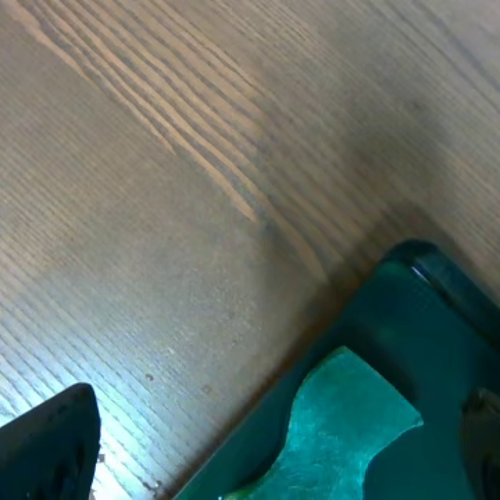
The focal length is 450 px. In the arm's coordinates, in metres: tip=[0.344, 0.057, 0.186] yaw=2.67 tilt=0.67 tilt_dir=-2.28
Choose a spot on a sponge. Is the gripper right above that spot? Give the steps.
Sponge: pixel (332, 431)
Spot straight below the gripper: (220, 360)
Error right in the picture ≈ 0.066 m
Error up in the picture ≈ -0.038 m
Picture right, in the arm's axes = (cos(yaw), sin(yaw)) = (cos(2.67), sin(2.67)) = (-0.891, 0.454)
Picture up, in the arm's axes = (-sin(yaw), cos(yaw)) = (-0.454, -0.891)
Move = error right × picture right + error up × picture up = 0.066 × (-0.891, 0.454) + (-0.038) × (-0.454, -0.891) = (-0.042, 0.064) m
Goal = tip + move = (0.344, 0.057) + (-0.042, 0.064) = (0.302, 0.121) m
Length of the move = √((-0.042)² + 0.064²) = 0.077 m
Lined up (within 0.02 m)? 0.077 ≥ 0.02, so no
